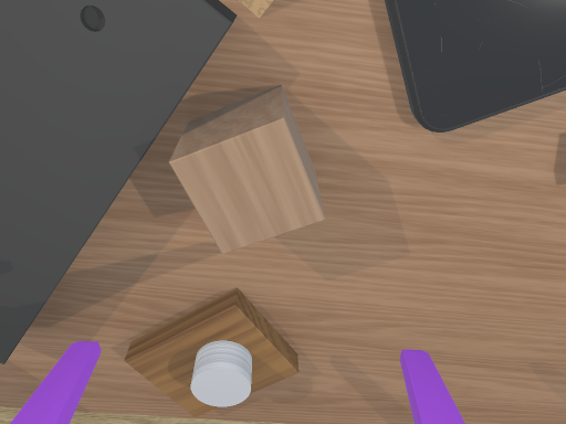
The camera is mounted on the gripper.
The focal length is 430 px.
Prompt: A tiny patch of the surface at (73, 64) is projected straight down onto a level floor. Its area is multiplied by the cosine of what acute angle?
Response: roughly 0°

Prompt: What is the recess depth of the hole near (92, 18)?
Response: roughly 3 mm

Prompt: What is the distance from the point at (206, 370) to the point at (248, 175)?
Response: roughly 98 mm

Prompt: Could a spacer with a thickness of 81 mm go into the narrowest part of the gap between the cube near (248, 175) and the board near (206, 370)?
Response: nope

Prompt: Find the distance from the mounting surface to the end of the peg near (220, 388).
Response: roughly 15 mm

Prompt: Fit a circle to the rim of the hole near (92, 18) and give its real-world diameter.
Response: roughly 7 mm

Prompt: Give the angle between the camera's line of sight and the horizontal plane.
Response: roughly 59°

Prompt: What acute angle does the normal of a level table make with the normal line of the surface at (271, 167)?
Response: roughly 0°

